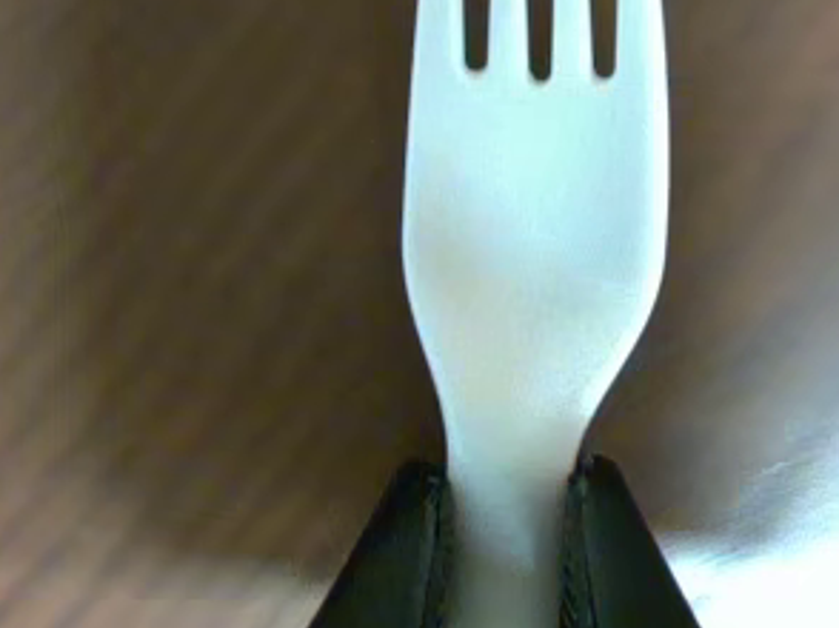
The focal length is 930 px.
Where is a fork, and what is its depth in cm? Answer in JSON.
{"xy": [540, 152], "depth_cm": 8.8}
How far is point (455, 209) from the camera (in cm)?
8.9
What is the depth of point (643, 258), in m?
0.09
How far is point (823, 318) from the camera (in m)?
0.09
